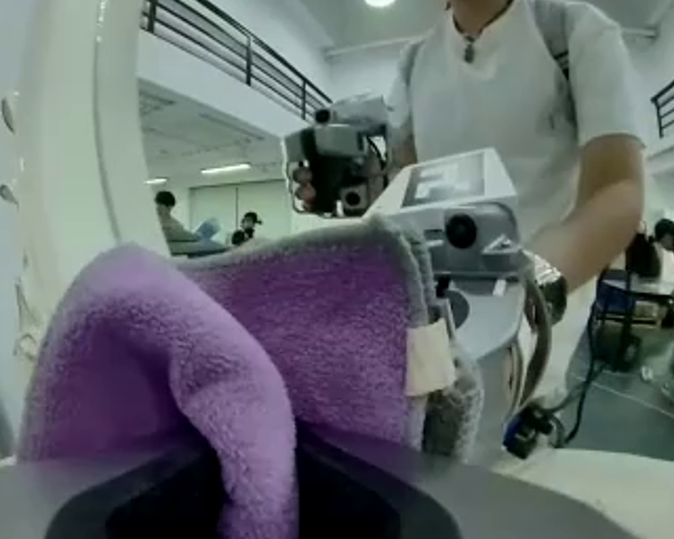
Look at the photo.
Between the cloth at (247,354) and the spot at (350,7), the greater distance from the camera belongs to the spot at (350,7).
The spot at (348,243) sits 9.9 centimeters from the camera.
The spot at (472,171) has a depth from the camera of 20.2 centimeters.
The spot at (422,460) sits 7.9 centimeters from the camera.
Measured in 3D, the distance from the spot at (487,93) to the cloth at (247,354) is 55.6 centimeters.
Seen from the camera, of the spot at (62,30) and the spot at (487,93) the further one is the spot at (487,93).
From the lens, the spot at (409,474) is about 7.0 centimeters away.
